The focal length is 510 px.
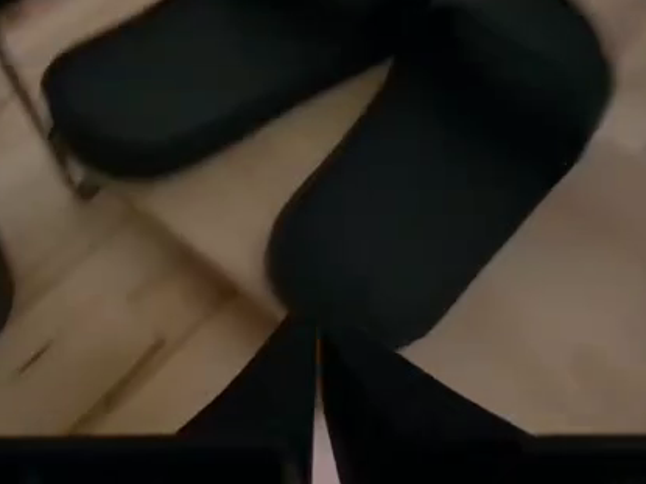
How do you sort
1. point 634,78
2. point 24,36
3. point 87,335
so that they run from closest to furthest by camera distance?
point 87,335 → point 24,36 → point 634,78

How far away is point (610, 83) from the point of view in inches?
11.43

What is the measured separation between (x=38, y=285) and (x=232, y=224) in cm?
11.3

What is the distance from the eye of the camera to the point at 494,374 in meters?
0.225

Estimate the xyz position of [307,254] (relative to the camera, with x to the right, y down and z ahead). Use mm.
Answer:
(-7, 5, 203)

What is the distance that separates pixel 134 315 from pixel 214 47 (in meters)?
0.141

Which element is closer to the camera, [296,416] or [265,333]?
[296,416]

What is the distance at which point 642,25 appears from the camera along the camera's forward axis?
0.449 metres

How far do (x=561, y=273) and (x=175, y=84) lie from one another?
0.205 meters

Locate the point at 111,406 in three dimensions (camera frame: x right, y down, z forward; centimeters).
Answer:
(-10.2, 7.9, 23.1)

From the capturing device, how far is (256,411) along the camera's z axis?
0.062m

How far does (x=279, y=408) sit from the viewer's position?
0.208 feet

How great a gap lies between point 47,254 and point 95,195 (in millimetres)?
44

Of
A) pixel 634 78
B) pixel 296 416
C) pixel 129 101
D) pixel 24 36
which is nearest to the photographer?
pixel 296 416

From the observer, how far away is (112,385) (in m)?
0.236

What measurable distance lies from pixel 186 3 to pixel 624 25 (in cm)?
37.6

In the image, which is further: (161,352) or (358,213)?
(161,352)

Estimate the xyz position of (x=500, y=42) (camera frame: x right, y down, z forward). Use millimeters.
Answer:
(96, -109, 286)

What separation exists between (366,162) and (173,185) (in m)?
0.091

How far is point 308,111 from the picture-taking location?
0.277m

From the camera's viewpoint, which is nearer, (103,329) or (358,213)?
(358,213)

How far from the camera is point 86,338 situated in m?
0.243

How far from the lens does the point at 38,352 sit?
23.5cm
